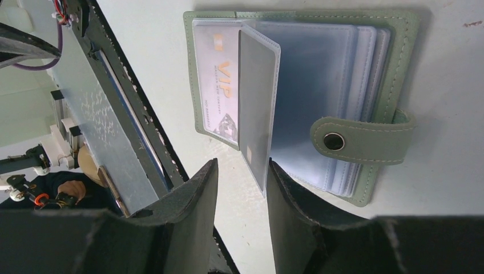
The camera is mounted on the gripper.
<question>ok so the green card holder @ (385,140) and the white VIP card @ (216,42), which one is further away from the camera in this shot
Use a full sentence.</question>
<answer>When the green card holder @ (385,140) and the white VIP card @ (216,42) are compared by camera distance, the farther is the white VIP card.</answer>
